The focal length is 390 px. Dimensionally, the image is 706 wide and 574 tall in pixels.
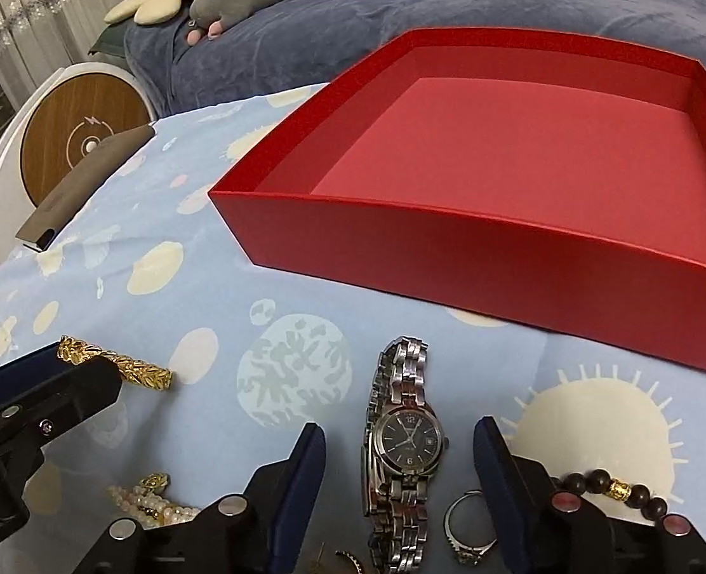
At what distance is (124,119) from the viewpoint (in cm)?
94.2

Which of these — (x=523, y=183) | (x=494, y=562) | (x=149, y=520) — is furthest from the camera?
(x=523, y=183)

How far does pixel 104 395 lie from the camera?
11.6 centimetres

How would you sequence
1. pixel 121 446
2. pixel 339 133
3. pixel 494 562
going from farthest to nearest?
pixel 339 133
pixel 121 446
pixel 494 562

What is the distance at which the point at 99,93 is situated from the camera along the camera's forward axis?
0.845 m

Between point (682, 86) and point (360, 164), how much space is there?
25.3 cm

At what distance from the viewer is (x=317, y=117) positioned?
8.56 inches

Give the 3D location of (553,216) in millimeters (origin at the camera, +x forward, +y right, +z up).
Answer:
(165, 94, 35)

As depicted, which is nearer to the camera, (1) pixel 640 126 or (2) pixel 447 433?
(2) pixel 447 433

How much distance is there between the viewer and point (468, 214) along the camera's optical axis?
0.355ft

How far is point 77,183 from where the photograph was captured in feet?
1.283

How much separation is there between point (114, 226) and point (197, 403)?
22.4 centimetres

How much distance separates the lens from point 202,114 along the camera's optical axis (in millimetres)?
416

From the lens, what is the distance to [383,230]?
133 millimetres

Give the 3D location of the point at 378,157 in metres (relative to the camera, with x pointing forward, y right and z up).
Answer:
(0.234, 0.015, 0.081)

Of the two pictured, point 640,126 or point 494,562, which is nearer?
point 494,562

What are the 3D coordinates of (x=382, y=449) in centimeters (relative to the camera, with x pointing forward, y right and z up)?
(11.3, 0.8, -5.0)

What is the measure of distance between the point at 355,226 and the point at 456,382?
65 mm

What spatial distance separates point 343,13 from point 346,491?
875 mm

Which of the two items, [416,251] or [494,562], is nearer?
[494,562]

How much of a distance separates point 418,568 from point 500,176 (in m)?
0.185

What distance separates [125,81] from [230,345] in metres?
1.169

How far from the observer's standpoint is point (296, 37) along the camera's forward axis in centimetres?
74.4
